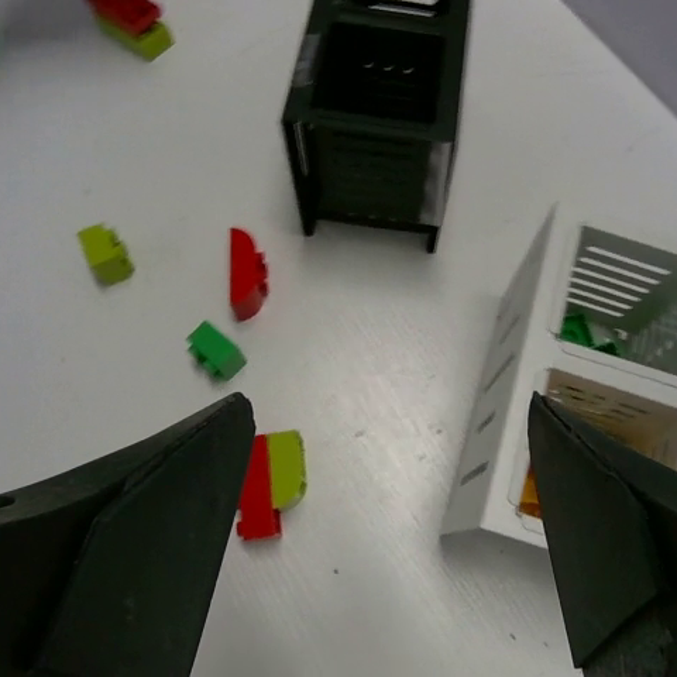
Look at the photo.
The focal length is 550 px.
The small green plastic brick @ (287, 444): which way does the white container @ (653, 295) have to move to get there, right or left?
left

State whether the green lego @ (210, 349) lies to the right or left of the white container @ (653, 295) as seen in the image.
left

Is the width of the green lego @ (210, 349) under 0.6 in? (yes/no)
no

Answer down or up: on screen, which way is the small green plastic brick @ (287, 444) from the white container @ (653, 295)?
down

